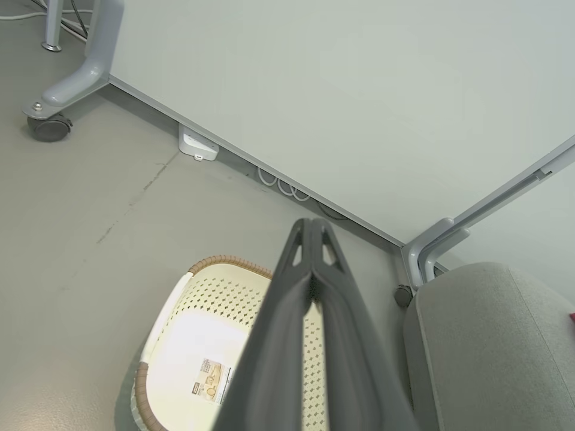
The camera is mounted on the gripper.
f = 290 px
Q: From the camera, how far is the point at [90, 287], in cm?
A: 47.3cm
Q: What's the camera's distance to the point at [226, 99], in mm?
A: 661mm
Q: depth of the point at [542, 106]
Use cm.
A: 56.2cm
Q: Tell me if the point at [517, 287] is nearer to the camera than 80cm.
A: Yep
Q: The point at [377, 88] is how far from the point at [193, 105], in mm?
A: 411mm
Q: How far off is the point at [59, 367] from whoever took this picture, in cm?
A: 39.9cm
